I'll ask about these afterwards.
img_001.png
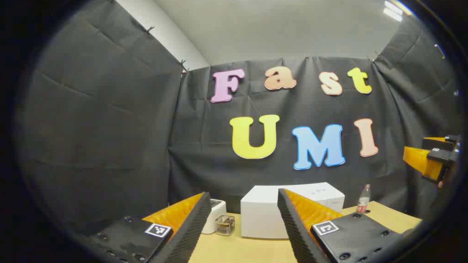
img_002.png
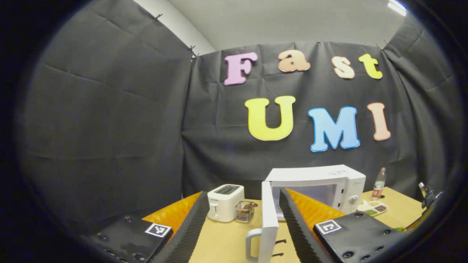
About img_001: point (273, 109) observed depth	1.005m
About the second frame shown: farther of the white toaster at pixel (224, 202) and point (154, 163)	point (154, 163)
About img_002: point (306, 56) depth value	0.941m
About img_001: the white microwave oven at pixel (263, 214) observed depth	0.512m
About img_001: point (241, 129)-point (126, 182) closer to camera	point (126, 182)
